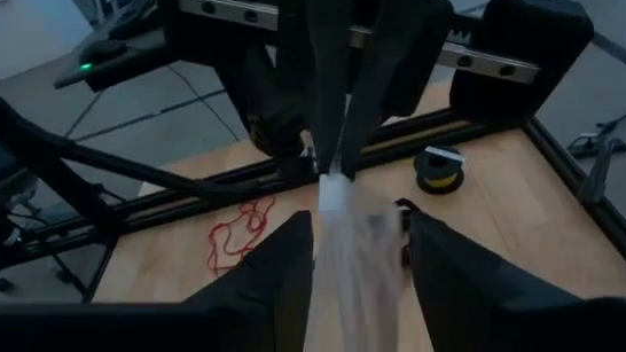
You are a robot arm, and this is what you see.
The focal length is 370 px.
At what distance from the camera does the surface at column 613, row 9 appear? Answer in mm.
1960 mm
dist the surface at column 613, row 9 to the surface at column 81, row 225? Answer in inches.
104.0 in
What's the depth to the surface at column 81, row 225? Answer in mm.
745 mm
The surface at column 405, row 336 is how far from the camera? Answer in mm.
407 mm
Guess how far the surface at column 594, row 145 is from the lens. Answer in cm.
135.4 cm
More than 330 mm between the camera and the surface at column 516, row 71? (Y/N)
N
